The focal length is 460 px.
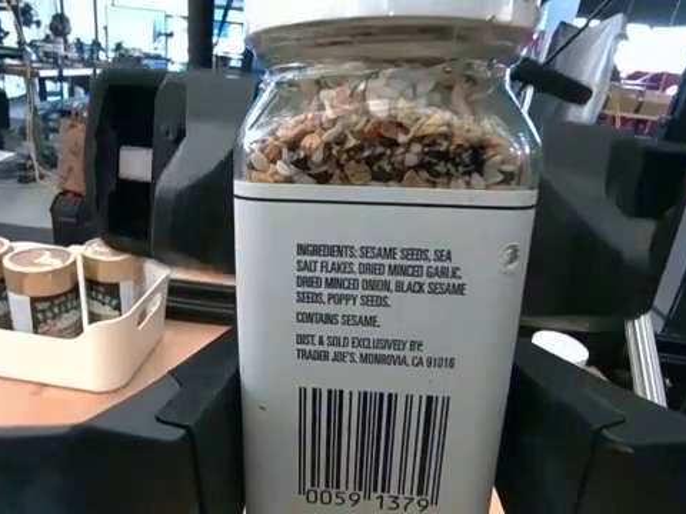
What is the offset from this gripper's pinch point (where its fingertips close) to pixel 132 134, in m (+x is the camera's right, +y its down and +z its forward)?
(-0.072, -0.060, 0.036)

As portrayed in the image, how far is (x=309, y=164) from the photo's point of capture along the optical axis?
6.7 centimetres

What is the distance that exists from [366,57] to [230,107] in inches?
2.59

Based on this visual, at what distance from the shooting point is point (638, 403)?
0.07 m

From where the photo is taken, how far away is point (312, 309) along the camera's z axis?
71mm

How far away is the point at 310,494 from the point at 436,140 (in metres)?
0.06

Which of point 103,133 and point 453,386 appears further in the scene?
point 103,133

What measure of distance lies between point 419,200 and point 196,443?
46 mm

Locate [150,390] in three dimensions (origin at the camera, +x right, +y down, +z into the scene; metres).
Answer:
(-0.029, 0.020, 0.067)

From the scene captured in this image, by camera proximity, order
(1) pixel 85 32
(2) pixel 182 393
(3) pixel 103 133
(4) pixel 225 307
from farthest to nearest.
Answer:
1. (1) pixel 85 32
2. (4) pixel 225 307
3. (3) pixel 103 133
4. (2) pixel 182 393

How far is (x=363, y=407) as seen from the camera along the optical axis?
75mm

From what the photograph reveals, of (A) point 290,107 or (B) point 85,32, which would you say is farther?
(B) point 85,32

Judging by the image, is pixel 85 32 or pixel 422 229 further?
pixel 85 32

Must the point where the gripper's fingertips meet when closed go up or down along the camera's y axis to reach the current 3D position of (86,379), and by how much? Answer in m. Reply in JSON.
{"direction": "down", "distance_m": 0.091}

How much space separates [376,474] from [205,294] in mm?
533

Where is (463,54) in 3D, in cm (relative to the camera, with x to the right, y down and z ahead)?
(1.7, -2.9, 6.8)

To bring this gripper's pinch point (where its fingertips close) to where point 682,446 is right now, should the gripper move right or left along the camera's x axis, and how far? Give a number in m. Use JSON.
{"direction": "right", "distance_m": 0.031}

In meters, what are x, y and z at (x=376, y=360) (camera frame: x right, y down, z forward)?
(0.005, 0.016, 0.073)

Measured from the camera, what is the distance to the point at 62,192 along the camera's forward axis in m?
2.23

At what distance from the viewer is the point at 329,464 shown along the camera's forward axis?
0.254 feet

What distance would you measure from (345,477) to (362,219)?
4.4 centimetres

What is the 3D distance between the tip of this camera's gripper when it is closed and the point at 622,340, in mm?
561

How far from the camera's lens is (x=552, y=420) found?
0.231ft

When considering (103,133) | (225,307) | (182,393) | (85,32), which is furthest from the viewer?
(85,32)

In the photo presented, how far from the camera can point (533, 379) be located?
75 millimetres

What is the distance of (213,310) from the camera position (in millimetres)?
549

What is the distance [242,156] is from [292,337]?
0.097 ft
